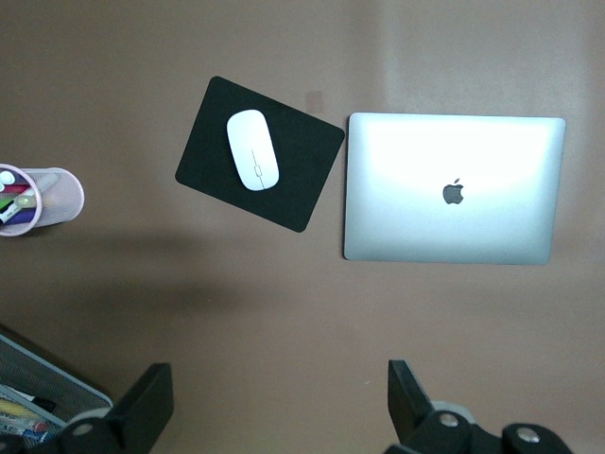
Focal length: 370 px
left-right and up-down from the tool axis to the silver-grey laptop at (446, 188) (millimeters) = right: 211 / up: 91
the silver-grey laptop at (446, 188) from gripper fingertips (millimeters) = 433
